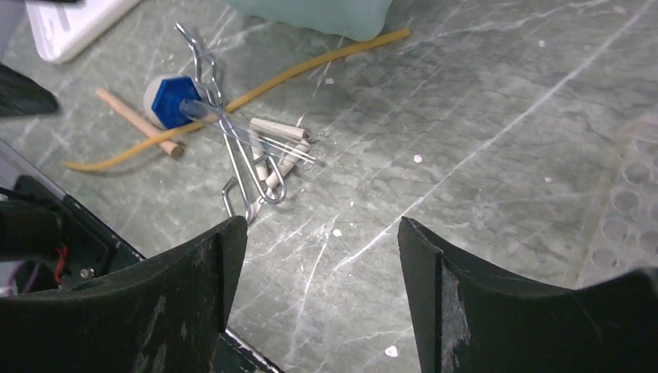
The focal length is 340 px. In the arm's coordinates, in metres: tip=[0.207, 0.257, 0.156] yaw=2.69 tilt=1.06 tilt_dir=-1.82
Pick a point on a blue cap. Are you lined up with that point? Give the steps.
Blue cap: pixel (177, 89)
Going straight down, the gripper lands at: (386, 232)
Error right in the picture ≈ -0.196 m
Error up in the picture ≈ 0.138 m
Picture right, in the arm's axes = (cos(yaw), sin(yaw)) = (cos(2.69), sin(2.69)) = (-0.900, 0.436)
Picture up, in the arm's axes = (-sin(yaw), cos(yaw)) = (-0.436, -0.900)
Move = error right × picture right + error up × picture up = -0.196 × (-0.900, 0.436) + 0.138 × (-0.436, -0.900) = (0.116, -0.210) m
Goal = tip + move = (0.207, 0.257) + (0.116, -0.210) = (0.323, 0.047) m
Length of the move = √(0.116² + (-0.210)²) = 0.240 m
Lined up (within 0.02 m)? 0.240 ≥ 0.02, so no
